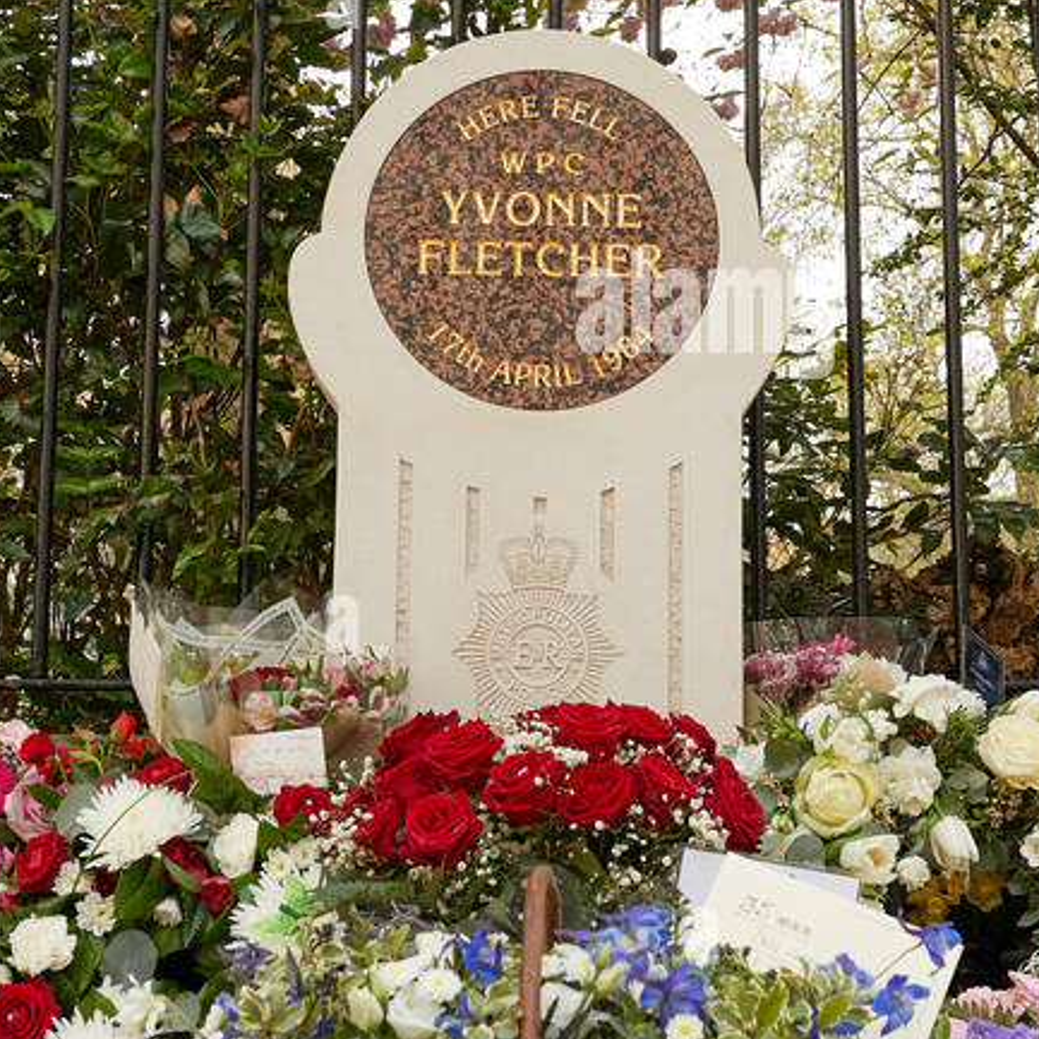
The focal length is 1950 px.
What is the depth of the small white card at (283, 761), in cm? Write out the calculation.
Opposite edges: (229, 762), (327, 762)
Physical size ~ 16.0 cm
Size in the image = 327 - 229 = 98 px
Distance from the camera = focal length * physical size / size in the image = 1950 * 16.0 / 98 = 318.4 cm
